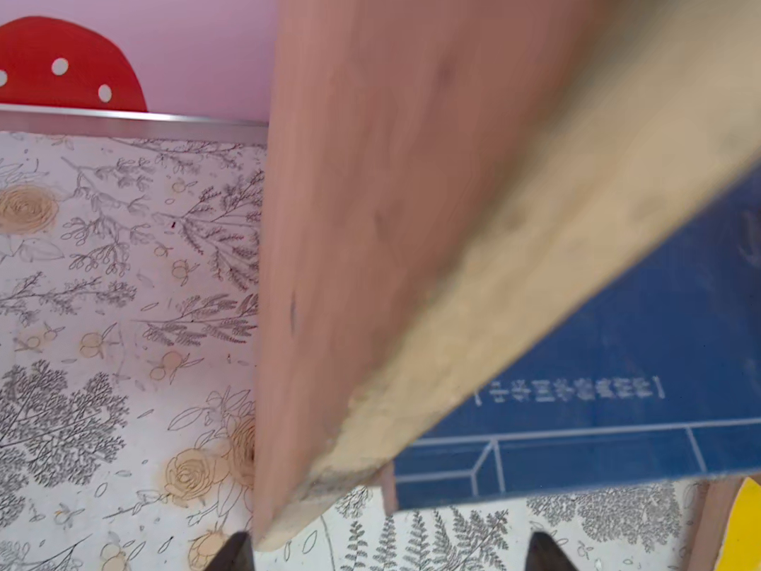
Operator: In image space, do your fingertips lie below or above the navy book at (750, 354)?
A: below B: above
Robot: A
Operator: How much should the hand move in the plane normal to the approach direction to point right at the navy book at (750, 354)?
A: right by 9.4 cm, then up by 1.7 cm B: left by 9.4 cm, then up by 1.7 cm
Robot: A
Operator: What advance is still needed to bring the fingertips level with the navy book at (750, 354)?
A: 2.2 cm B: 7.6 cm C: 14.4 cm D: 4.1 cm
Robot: D
